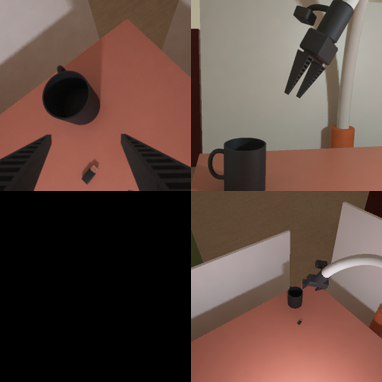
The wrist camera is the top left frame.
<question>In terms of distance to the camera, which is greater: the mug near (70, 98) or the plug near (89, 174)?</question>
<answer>The mug.</answer>
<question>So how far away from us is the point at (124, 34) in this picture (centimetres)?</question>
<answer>41.9 cm.</answer>
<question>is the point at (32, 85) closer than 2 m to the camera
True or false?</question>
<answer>True.</answer>
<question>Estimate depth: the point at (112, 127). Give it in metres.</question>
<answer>0.363 m.</answer>
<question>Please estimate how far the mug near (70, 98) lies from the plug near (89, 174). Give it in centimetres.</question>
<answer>17.5 cm.</answer>
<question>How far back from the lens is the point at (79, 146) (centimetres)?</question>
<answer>36.7 cm.</answer>
